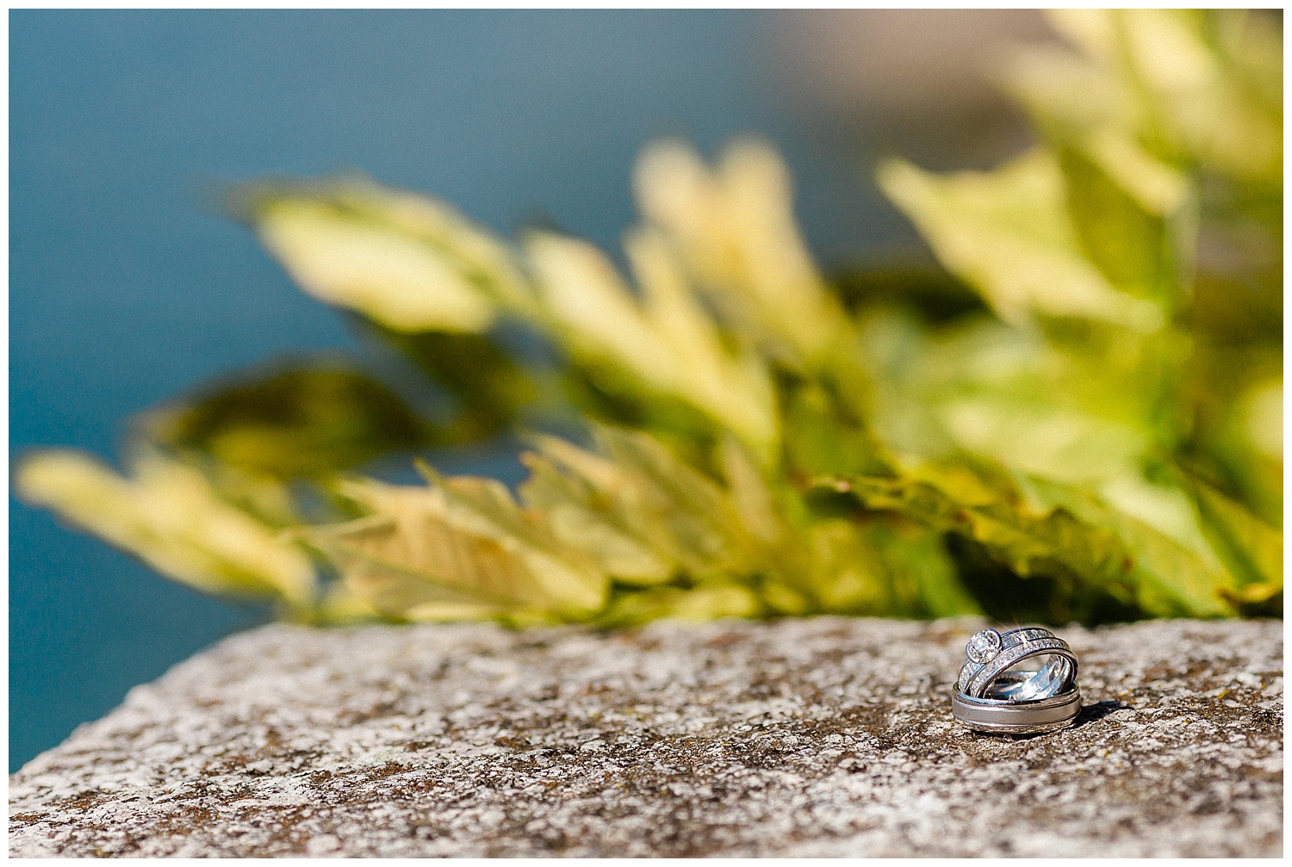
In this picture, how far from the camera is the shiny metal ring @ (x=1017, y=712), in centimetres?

24.1 cm

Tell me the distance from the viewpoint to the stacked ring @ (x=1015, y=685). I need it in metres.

0.250 m

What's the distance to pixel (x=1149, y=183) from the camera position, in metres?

0.274 m

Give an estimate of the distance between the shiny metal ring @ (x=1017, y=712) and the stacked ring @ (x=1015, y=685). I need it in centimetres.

0.9 cm

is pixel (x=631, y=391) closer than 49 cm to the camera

yes

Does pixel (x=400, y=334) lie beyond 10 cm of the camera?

yes

